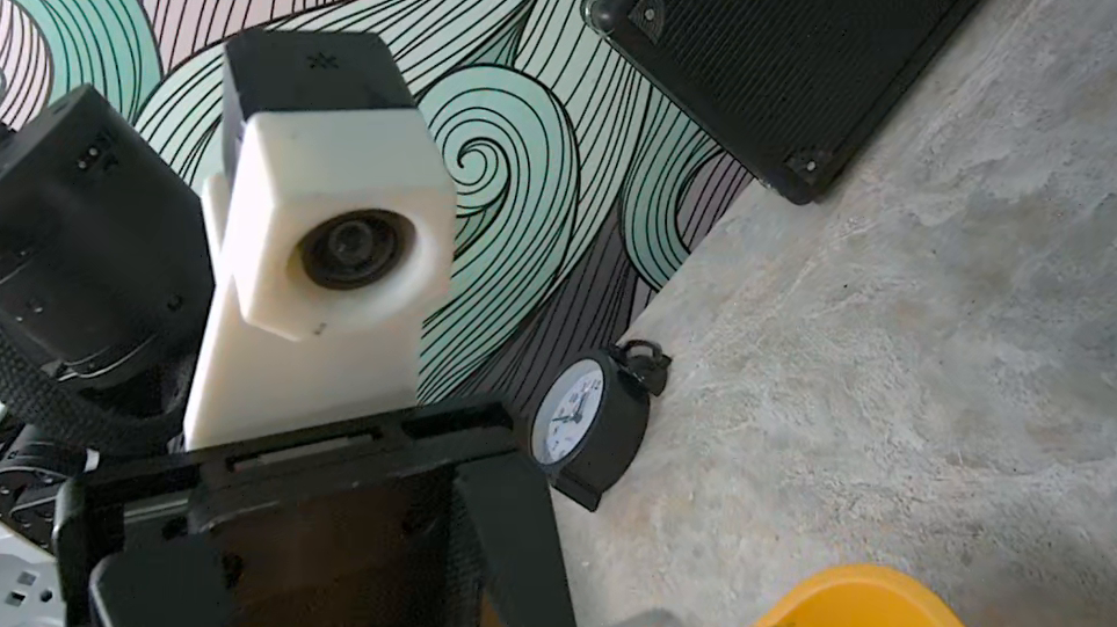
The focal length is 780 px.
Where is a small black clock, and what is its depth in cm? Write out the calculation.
Position in the image: (592, 418)
Endpoints: (553, 384), (642, 440)
Apparent span = sqrt((642 - 553)^2 + (440 - 384)^2) = 105 px
True span ≈ 8.2 cm
Depth = focal length * true span / apparent span = 780 * 8.2 / 105 = 60.9 cm
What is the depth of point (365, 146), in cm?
12.3
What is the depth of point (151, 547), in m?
0.137
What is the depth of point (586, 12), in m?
0.497
